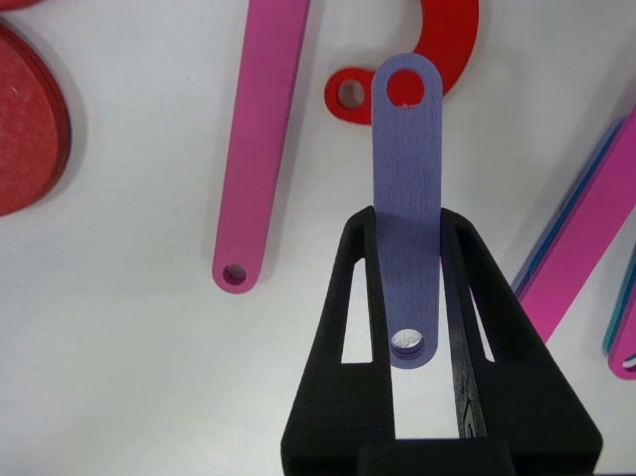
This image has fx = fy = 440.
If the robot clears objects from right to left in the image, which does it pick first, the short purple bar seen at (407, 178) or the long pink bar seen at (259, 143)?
the short purple bar
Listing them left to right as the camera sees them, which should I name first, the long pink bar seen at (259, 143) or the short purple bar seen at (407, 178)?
the long pink bar
